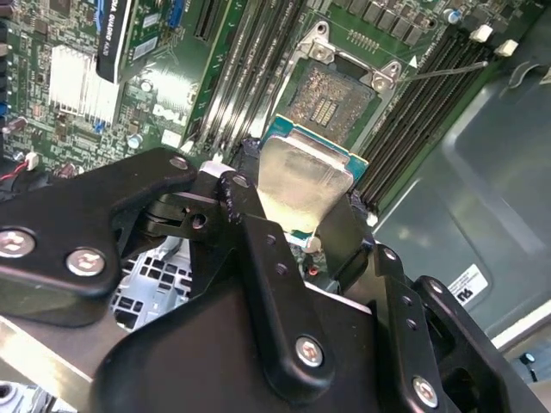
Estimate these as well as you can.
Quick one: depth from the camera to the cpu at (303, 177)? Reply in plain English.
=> The distance between the lens and the cpu at (303, 177) is 14.4 centimetres.
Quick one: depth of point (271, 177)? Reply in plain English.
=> The distance between the lens and point (271, 177) is 14.4 centimetres.
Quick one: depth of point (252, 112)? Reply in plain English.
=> The distance between the lens and point (252, 112) is 24.7 centimetres.
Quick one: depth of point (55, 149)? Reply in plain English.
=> The distance between the lens and point (55, 149) is 26.7 centimetres.
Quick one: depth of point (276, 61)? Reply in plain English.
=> The distance between the lens and point (276, 61) is 22.6 centimetres.
